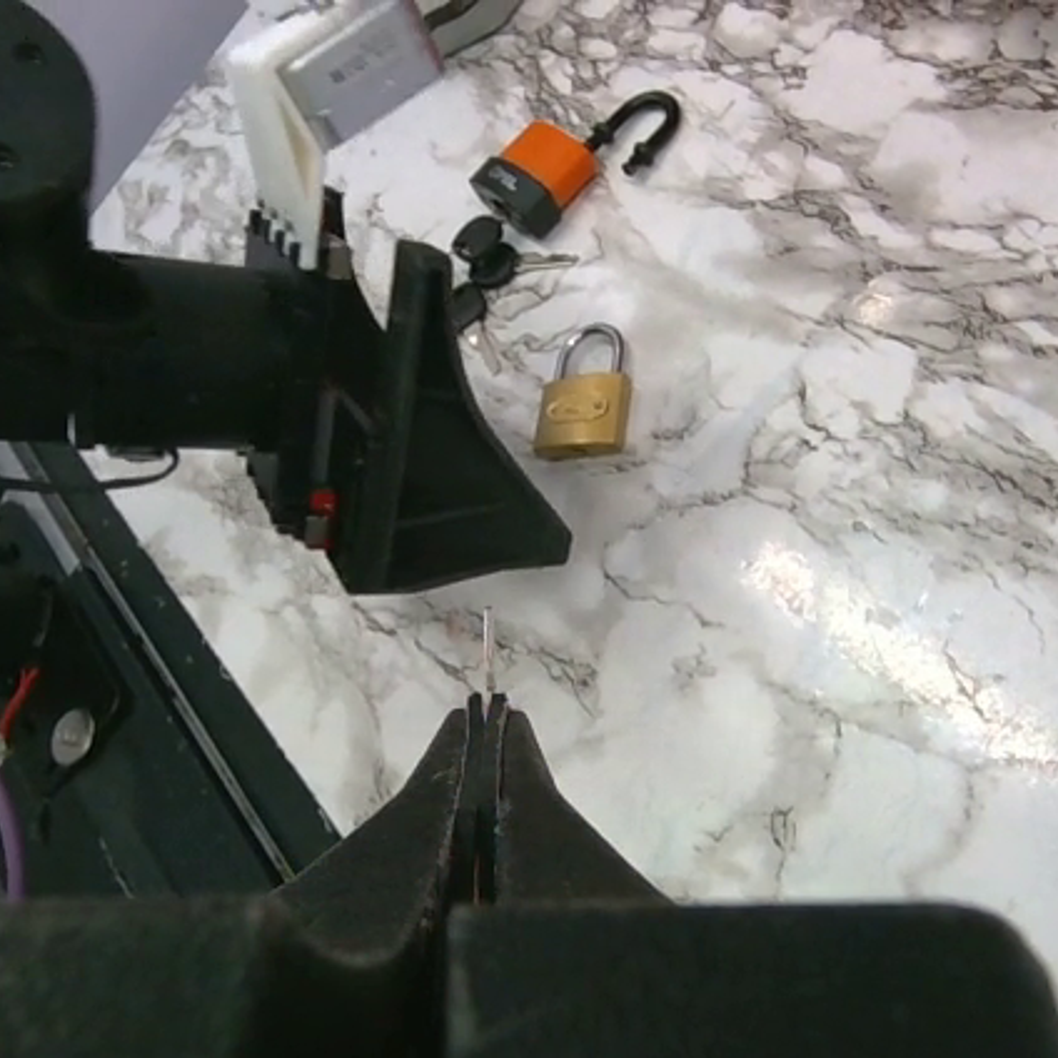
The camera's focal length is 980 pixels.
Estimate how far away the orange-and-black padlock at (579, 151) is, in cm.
42.5
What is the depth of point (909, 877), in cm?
28.3
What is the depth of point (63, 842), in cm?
46.7
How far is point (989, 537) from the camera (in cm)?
30.2
